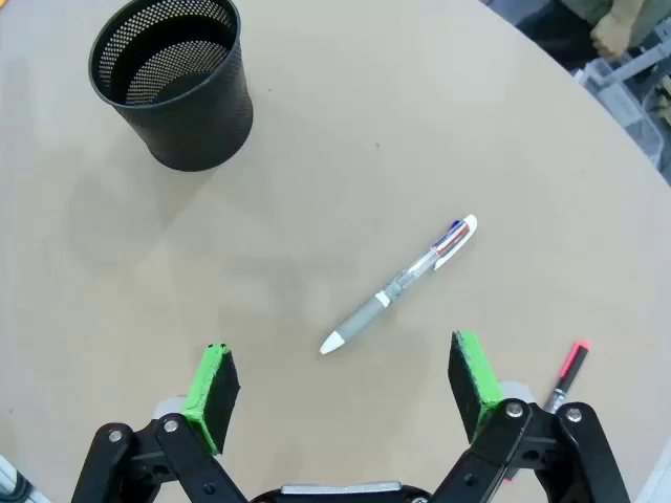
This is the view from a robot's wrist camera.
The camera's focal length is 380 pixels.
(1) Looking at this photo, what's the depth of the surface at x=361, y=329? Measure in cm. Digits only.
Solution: 25.1
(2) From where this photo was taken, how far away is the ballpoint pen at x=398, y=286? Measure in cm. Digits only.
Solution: 25.5
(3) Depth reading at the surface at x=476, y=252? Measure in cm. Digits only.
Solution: 27.1
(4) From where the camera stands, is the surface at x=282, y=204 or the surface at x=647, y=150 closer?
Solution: surface at x=282, y=204
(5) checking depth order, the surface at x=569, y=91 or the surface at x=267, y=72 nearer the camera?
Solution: surface at x=267, y=72
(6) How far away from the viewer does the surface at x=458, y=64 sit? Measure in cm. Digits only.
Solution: 28.4
